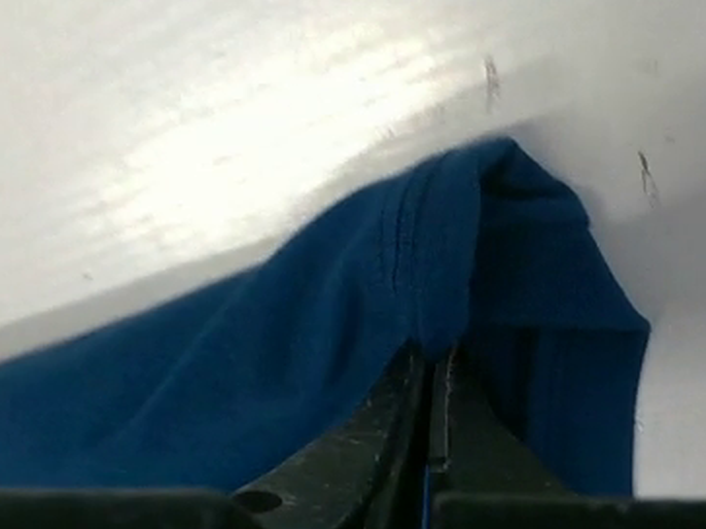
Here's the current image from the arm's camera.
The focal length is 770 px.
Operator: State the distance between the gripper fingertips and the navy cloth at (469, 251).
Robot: The navy cloth at (469, 251) is 23 mm away.
